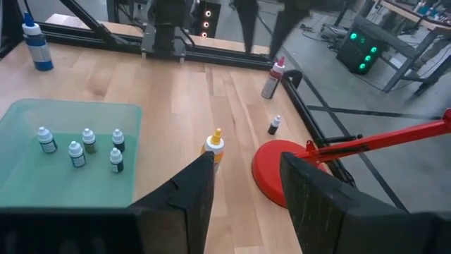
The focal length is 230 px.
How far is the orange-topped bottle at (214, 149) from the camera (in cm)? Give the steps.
Actual size ~ 3.3 cm
Edges: (203, 145), (224, 153)
Apparent size = sqrt((224 - 203)**2 + (153 - 145)**2) = 22 px
Distance = focal length * actual size / apparent size = 230 * 3.3 / 22 = 34.5 cm
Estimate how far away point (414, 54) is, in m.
3.050
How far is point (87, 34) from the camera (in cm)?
63.1
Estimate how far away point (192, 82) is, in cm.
62.0
